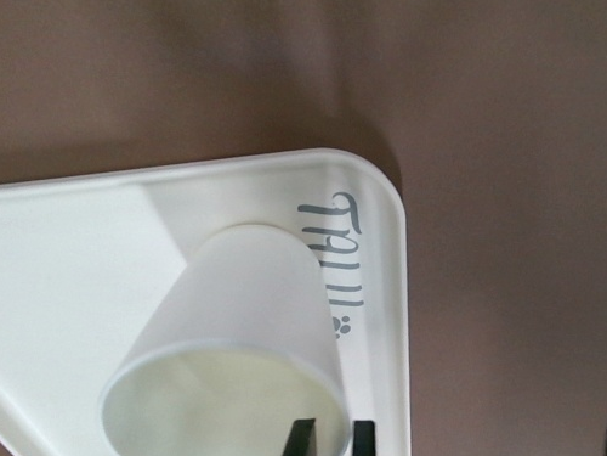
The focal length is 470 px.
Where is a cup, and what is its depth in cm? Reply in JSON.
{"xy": [200, 424], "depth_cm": 16.2}
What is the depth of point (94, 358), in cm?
23.2
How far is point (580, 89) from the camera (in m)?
0.176
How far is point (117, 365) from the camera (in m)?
0.236
